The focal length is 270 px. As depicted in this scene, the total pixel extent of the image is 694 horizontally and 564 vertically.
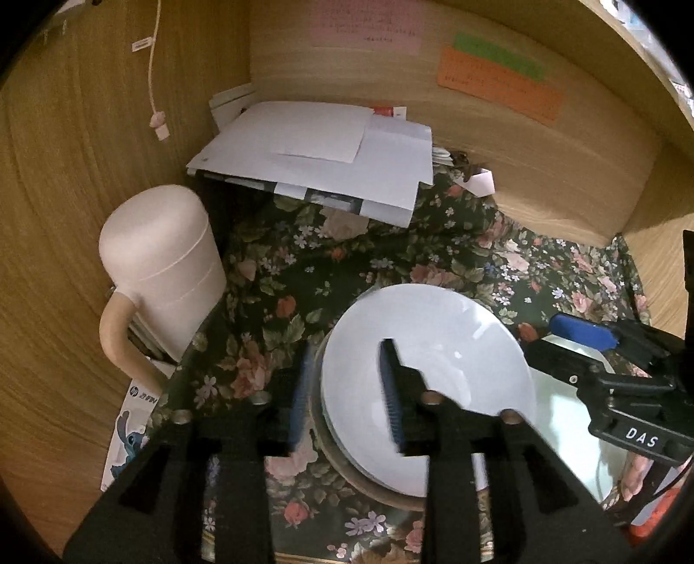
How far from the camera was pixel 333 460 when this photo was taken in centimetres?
10.6

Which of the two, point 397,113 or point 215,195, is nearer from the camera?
point 215,195

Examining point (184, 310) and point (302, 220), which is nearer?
point (184, 310)

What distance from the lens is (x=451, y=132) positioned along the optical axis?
1.079 feet

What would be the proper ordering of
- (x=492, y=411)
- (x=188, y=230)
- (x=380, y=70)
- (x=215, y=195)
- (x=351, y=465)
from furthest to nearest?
(x=380, y=70)
(x=215, y=195)
(x=492, y=411)
(x=188, y=230)
(x=351, y=465)

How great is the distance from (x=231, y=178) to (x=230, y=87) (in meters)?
0.16

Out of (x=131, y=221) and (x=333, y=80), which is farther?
(x=333, y=80)

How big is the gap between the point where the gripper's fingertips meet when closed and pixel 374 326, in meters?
0.05

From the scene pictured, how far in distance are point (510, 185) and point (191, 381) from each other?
49.8 centimetres

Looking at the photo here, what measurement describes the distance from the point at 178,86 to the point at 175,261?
16.9 centimetres

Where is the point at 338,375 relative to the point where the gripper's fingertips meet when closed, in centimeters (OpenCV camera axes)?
(-0.4, 1.7, 0.8)

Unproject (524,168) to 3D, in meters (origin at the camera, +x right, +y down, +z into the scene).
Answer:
(0.295, -0.186, 0.342)

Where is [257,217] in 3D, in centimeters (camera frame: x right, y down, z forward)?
(-9.1, -6.3, 25.6)

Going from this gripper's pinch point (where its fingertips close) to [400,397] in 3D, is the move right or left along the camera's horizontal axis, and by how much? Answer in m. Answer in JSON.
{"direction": "right", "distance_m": 0.018}

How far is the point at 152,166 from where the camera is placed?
0.16 metres

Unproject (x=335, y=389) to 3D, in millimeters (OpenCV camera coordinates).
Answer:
(-6, 58, 131)

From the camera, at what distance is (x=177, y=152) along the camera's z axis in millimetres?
183

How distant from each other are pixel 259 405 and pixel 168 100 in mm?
239

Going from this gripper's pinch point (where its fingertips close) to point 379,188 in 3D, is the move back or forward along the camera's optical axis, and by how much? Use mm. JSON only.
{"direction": "forward", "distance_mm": 54}

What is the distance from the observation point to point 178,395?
0.13 metres

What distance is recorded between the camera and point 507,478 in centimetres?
4.2

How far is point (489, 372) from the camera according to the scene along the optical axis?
0.560 ft

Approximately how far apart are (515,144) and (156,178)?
0.47m

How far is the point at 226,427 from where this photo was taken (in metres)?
0.06

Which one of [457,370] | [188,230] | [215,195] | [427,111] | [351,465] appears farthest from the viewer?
[427,111]

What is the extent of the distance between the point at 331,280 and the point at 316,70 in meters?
0.29

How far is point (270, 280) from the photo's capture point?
272 millimetres
